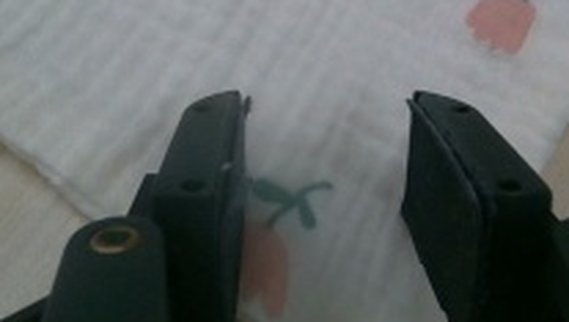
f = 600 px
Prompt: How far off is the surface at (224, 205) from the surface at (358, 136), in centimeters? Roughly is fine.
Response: 5 cm.

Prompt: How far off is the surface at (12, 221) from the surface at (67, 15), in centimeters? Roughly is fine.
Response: 4 cm.

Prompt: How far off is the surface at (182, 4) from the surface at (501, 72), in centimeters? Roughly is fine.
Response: 7 cm.

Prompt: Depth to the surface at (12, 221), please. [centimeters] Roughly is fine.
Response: 11 cm.

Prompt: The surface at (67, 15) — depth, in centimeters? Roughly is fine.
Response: 12 cm.

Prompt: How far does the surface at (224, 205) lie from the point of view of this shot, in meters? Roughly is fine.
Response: 0.07 m.

